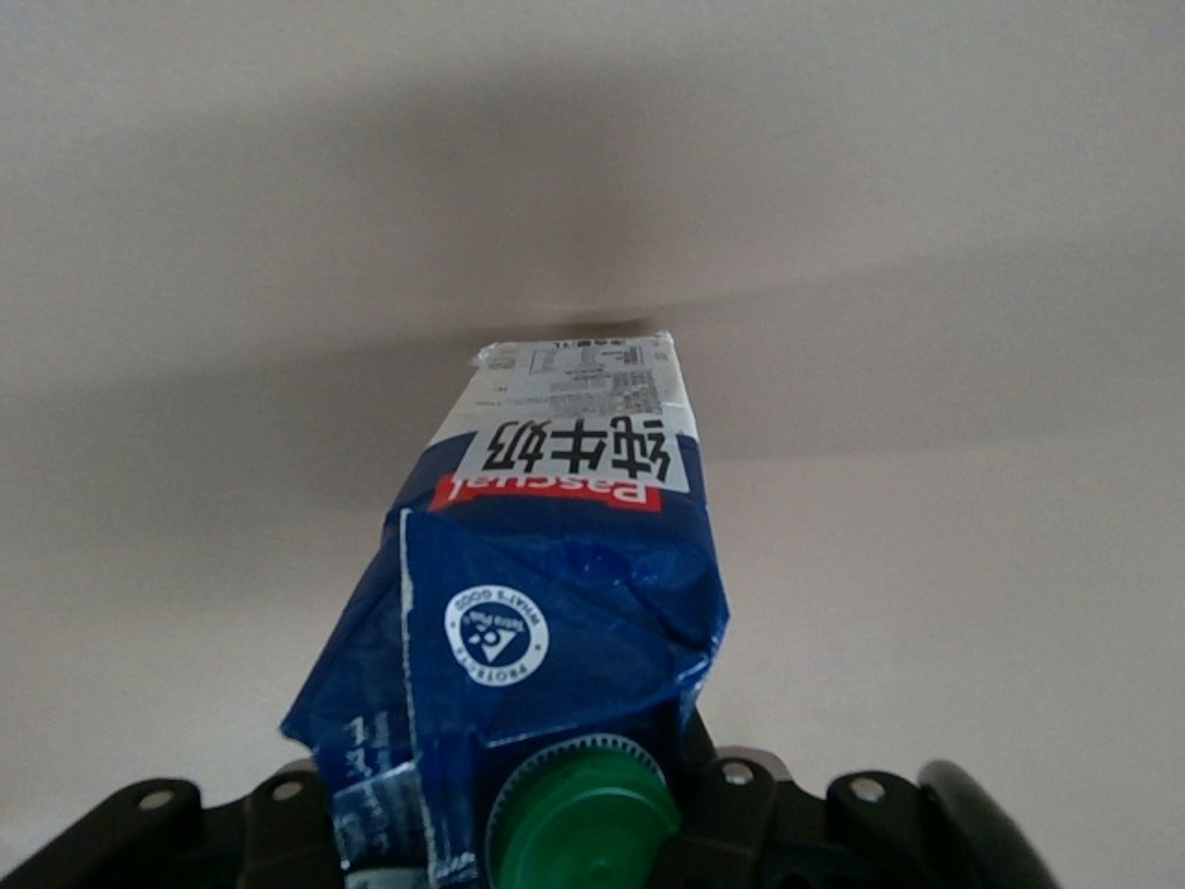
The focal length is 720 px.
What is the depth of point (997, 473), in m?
0.335
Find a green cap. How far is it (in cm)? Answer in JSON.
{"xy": [582, 815], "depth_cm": 10.7}
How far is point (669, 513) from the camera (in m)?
0.143
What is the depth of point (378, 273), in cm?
29.8
